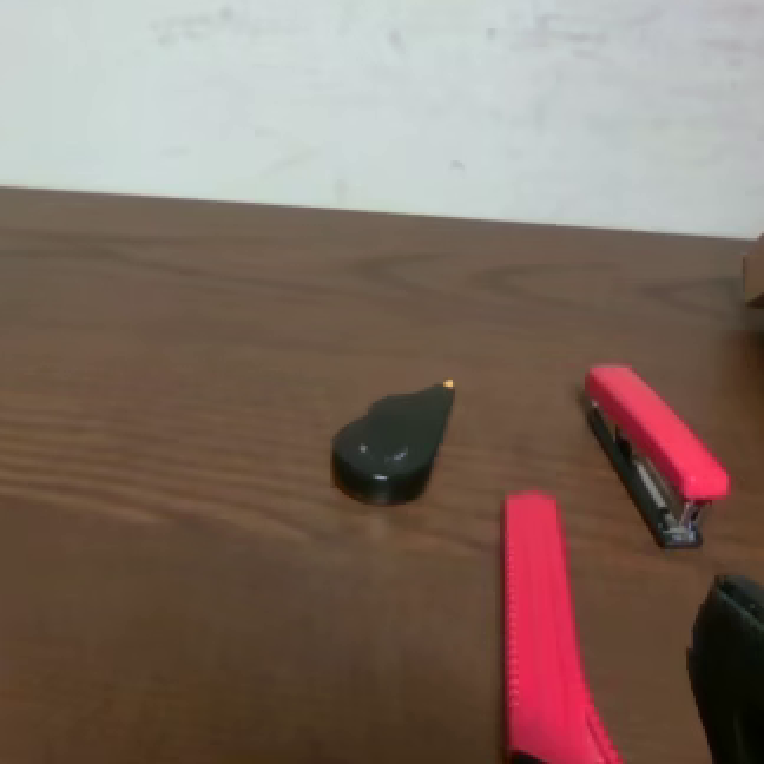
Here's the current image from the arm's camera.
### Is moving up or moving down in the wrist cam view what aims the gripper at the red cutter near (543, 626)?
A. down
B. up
A.

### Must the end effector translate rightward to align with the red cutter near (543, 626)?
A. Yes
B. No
A.

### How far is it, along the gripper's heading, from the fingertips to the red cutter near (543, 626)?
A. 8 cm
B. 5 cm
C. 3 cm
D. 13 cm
D.

